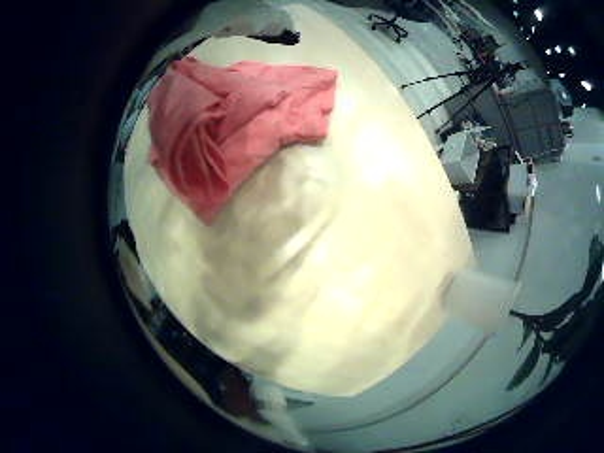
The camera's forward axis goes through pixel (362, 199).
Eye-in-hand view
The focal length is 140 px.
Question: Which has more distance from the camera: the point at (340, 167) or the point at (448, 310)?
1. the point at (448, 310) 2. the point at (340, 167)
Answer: 1

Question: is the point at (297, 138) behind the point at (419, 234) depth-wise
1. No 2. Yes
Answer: 1

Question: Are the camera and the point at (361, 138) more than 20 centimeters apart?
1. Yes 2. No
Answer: 1

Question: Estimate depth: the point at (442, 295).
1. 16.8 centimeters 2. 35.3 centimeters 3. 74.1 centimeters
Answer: 2

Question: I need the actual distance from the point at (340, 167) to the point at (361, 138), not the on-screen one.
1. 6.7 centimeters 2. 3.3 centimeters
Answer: 1

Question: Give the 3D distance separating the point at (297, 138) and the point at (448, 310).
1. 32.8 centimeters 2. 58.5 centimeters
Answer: 2

